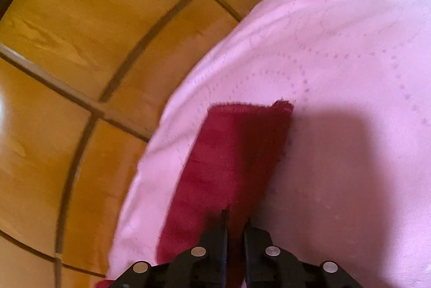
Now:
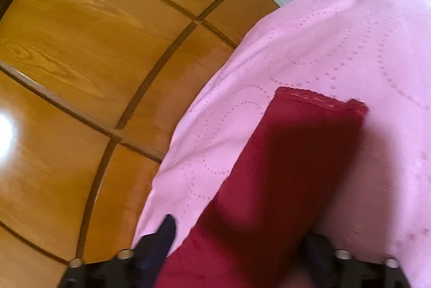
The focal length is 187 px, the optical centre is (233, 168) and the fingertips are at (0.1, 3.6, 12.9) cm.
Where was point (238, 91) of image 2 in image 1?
[254, 59]
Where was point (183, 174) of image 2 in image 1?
[179, 156]
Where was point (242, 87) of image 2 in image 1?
[260, 55]
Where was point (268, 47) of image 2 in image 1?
[289, 16]
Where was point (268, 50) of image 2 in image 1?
[291, 19]
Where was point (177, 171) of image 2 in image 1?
[171, 152]
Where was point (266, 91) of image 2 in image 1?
[296, 59]
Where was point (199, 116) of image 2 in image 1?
[199, 87]
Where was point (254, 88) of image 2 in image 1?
[277, 56]
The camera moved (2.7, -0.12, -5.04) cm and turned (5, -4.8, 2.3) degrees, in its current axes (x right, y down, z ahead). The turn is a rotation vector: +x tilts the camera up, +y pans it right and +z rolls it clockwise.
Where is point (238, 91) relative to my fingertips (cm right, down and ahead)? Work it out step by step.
Match in image 1: (254, 59)
Lens distortion: significant, but it mostly cancels in the depth
With the camera's turn undone = (254, 59) rotated by (-5, 4.8, -2.3) degrees = (265, 78)
Shift in x = 265 − 238 = 27 px
Pixels from centre = 265 − 233 = 32 px
Depth = (focal length × move right − pixels from centre × move ahead) / shift = (187 × 2.7 − 32 × (-5.04)) / 27 = (504.9 − (-161.28)) / 27 = 666.18 / 27 = 24.7 cm
Right of the camera ≈ 0.7 cm
Down from the camera ≈ -10.9 cm
From the fingertips = (right, down, depth) − fingertips = (0.7, -10.9, 24.7) − (0.1, 3.6, 12.9) = (0.6, -14.5, 11.8) cm
Between the fingers? no
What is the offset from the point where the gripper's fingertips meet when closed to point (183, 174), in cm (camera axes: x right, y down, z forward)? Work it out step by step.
Match in image 1: (179, 156)
Lens distortion: small
With the camera's turn undone = (179, 156) rotated by (-5, 4.8, -2.3) degrees = (196, 174)
Shift in x = 196 − 183 = 13 px
Pixels from centre = 196 − 233 = -37 px
Depth = (focal length × move right − pixels from centre × move ahead) / shift = (187 × 2.7 − (-37) × (-5.04)) / 13 = (504.9 − 186.48) / 13 = 318.42 / 13 = 24.5 cm
Right of the camera ≈ -6.7 cm
Down from the camera ≈ 0.7 cm
From the fingertips = (right, down, depth) − fingertips = (-6.7, 0.7, 24.5) − (0.1, 3.6, 12.9) = (-6.8, -2.9, 11.6) cm
Between the fingers? no
